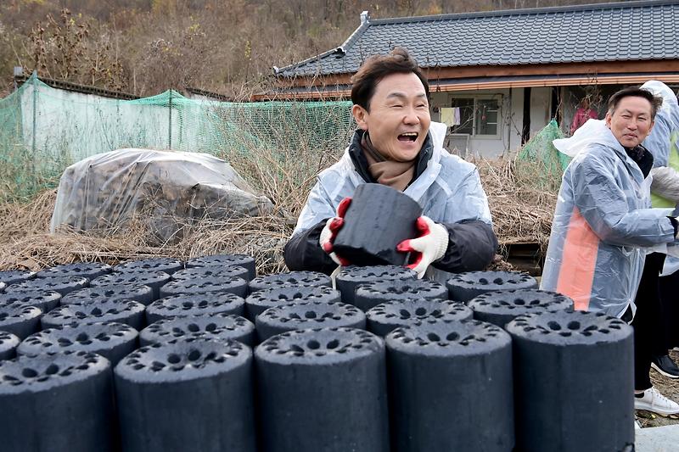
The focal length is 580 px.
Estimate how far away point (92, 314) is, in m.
1.217
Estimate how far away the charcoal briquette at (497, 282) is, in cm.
138.2
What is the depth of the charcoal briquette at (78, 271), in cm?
175.4
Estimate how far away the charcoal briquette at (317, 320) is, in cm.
110.3
